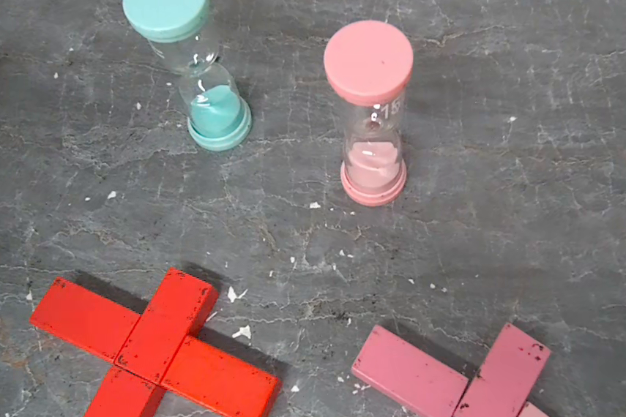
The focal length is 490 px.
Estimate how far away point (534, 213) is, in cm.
32.0
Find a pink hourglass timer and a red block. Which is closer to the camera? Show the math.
Pink hourglass timer: at (370, 48), depth ≈ 24.2 cm
Red block: at (126, 402), depth ≈ 26.7 cm
Compare the depths: 24.2 < 26.7
Answer: pink hourglass timer
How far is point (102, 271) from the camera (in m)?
0.31
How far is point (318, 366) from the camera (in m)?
0.29
